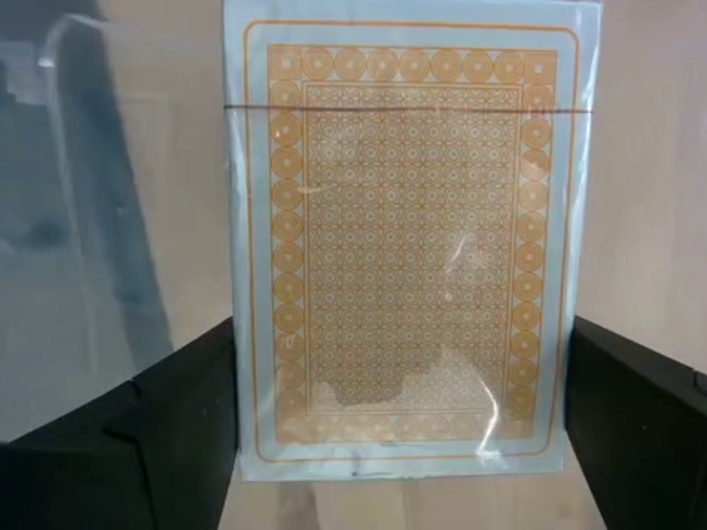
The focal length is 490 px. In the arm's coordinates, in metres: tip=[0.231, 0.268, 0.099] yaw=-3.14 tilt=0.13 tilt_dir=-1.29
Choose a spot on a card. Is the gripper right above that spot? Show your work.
Card: at (410, 247)
Spot straight below the gripper: (408, 340)
Gap right in the image ≈ -0.001 m
Gap up in the image ≈ 0.024 m
Image right, in the arm's axes = (cos(yaw), sin(yaw)) = (cos(-3.14), sin(-3.14)) = (-1.000, -0.002)
Image up, in the arm's axes = (-sin(yaw), cos(yaw)) = (0.002, -1.000)
Move = gap right × image right + gap up × image up = -0.001 × (-1.000, -0.002) + 0.024 × (0.002, -1.000) = (0.001, -0.024) m
Goal = tip + move = (0.231, 0.268) + (0.001, -0.024) = (0.232, 0.244) m
Length of the move = √(0.001² + (-0.024)²) = 0.024 m
Lined up (within 0.02 m)? 0.024 ≥ 0.02, so no
